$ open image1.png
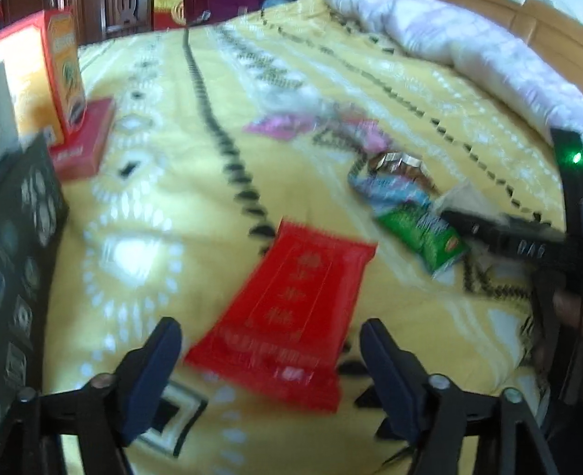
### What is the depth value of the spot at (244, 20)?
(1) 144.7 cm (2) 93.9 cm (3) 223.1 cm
2

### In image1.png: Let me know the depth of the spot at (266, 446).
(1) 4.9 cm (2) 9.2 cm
2

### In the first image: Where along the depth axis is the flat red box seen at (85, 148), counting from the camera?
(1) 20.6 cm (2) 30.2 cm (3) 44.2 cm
1

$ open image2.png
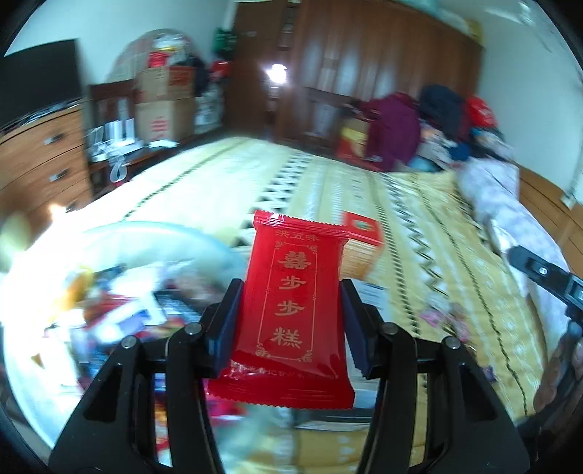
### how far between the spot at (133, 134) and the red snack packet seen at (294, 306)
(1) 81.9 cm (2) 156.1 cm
2

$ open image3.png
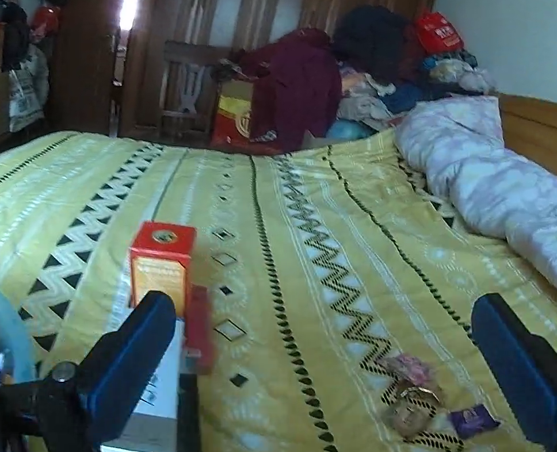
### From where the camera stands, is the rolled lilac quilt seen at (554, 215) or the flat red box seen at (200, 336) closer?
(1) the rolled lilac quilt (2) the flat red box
2

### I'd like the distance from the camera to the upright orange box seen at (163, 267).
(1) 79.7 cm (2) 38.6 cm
2

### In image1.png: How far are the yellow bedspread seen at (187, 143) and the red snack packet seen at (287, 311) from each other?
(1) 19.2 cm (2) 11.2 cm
1

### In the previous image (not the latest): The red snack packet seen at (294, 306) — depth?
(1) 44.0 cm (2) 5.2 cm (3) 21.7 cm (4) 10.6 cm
4

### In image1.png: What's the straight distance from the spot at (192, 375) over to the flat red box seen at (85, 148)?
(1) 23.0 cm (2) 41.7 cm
1

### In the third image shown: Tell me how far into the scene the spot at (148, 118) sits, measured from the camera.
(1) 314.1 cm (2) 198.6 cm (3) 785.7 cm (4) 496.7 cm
2

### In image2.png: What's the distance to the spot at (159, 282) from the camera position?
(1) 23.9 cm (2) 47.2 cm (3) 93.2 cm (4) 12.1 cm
1

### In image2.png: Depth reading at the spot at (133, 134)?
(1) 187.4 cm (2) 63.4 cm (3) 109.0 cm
3

